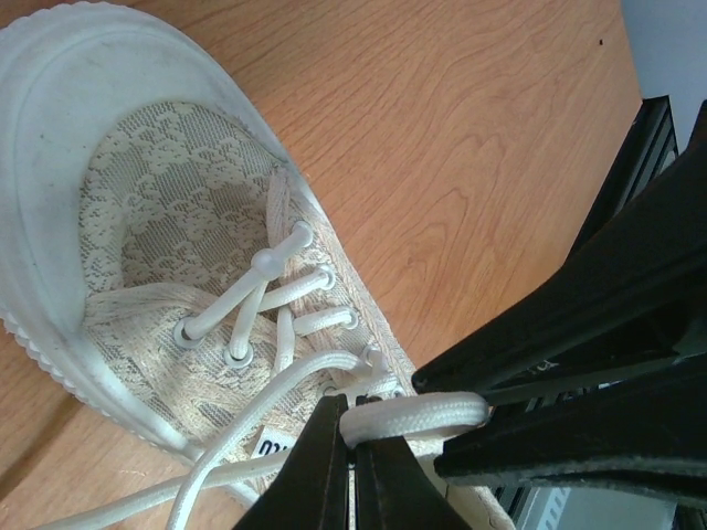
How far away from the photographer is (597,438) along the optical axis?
0.212ft

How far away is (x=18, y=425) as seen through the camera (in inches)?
5.32

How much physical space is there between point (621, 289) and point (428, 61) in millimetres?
223

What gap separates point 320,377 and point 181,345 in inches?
1.69

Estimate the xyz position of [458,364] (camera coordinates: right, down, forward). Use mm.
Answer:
(22, 20, 86)

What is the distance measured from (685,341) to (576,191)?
32.8cm

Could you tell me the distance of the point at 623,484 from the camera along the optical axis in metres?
0.081

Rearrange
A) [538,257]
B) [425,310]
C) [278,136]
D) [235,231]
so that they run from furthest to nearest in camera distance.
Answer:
[538,257]
[425,310]
[278,136]
[235,231]

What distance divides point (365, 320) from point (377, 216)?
0.306ft

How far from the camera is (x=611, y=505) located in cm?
46.7

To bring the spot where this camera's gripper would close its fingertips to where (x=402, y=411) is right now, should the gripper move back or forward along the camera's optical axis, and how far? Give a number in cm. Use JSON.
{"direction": "back", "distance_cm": 2.7}

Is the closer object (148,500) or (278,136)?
(148,500)

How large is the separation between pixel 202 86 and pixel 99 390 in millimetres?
88

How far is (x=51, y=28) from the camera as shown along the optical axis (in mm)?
100

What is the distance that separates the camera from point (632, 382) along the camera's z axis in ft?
0.212

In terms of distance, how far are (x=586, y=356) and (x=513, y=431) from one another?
3.7 centimetres

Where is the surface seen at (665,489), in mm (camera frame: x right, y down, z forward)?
(60, 42, 81)

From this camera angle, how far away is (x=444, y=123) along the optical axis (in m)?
0.266

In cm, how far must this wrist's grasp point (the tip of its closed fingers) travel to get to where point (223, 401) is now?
4.9

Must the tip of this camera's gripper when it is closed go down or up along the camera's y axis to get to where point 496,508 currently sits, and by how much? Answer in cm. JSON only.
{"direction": "down", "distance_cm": 6.1}

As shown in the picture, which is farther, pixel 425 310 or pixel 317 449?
pixel 425 310

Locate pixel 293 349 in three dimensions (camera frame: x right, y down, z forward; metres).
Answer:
(-0.017, 0.025, 0.131)

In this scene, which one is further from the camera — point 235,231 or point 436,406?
point 235,231

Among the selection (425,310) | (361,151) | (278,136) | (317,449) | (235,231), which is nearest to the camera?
(317,449)

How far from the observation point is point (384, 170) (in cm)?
23.4

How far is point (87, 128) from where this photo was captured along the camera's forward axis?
0.333ft

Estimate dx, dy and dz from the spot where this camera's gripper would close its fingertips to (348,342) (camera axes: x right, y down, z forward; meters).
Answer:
(-0.001, -0.010, 0.046)
